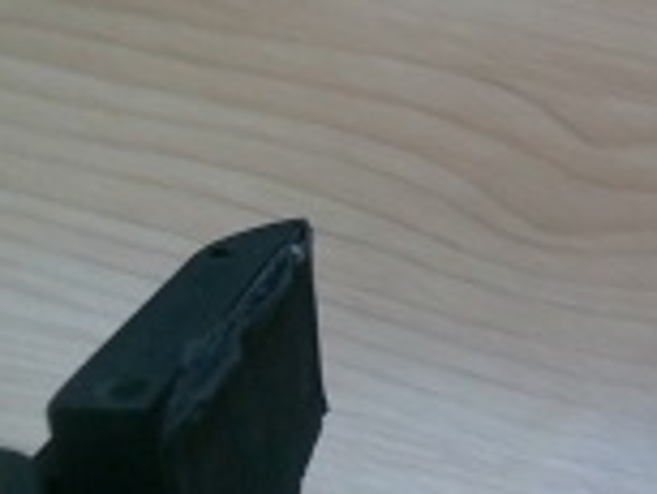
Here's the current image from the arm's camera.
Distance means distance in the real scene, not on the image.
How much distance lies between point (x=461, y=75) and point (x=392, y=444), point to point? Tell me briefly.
The distance is about 9.0cm.
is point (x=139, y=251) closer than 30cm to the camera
yes
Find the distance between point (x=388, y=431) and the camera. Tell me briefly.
About 16.4cm from the camera.
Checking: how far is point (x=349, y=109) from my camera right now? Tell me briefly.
I'd say 21.1cm.
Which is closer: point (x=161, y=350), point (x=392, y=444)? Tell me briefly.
Point (x=161, y=350), by the look of it.
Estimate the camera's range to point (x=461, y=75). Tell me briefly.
Depth: 21.1cm.
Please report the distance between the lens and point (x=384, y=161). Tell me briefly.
Its depth is about 20.1cm.
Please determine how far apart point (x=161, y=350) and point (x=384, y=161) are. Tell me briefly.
~12.9cm
